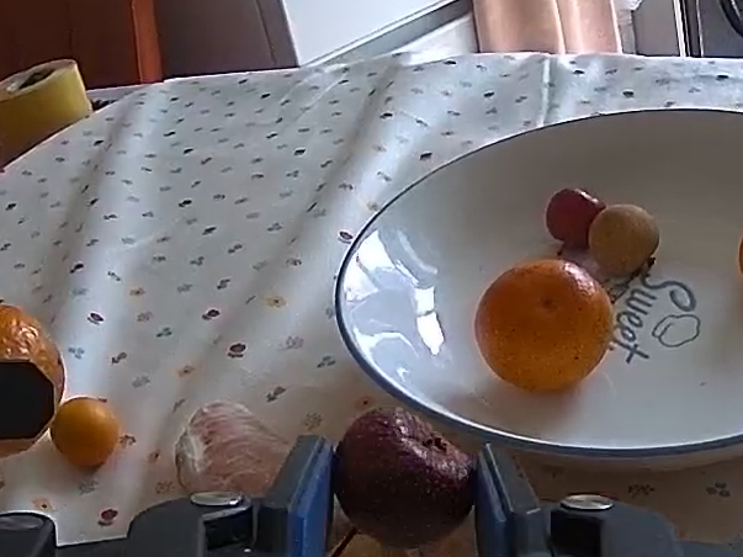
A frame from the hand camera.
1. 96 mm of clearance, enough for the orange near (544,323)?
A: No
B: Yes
B
